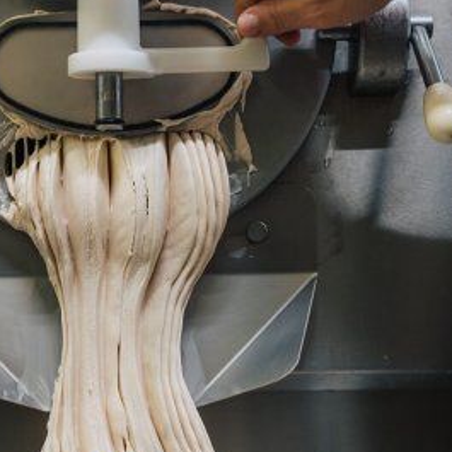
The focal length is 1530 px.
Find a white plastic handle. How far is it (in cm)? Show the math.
Position in the image: (135, 60)
Edge pixels: (79, 28), (268, 67)
Size in the image = √((268 − 79)² + (67 − 28)²) = 193 px
Physical size ≈ 12.3 cm
Depth = focal length × physical size ÷ size in the image = 1530 × 12.3 ÷ 193 = 97.5 cm
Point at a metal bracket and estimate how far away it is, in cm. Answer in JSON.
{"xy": [23, 306], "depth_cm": 108.7}
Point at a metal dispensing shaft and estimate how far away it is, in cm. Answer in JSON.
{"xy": [108, 77], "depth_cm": 98.5}
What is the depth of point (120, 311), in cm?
102.2
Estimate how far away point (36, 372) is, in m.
1.074
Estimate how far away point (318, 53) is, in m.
1.068
